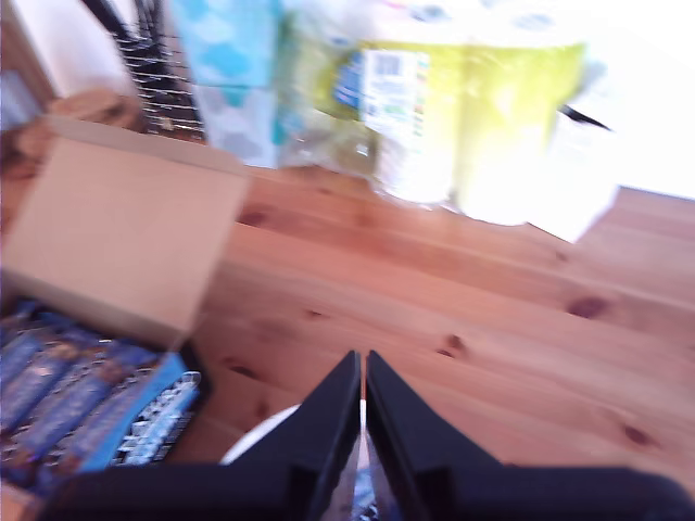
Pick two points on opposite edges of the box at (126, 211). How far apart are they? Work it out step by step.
True size ~ 19.0 cm
Opposite edges: (93, 328), (148, 136)
Size in the image = sqrt((148 - 93)**2 + (328 - 136)**2) = 200 px
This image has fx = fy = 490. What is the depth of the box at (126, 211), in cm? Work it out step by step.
Distance = focal length * true size / size in the image = 490 * 19.0 / 200 = 46.5 cm
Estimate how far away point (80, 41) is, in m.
0.882
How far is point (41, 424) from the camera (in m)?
0.378
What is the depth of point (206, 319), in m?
0.523
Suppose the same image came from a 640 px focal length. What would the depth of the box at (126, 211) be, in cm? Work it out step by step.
Distance = focal length * true size / size in the image = 640 * 19.0 / 200 = 60.8 cm
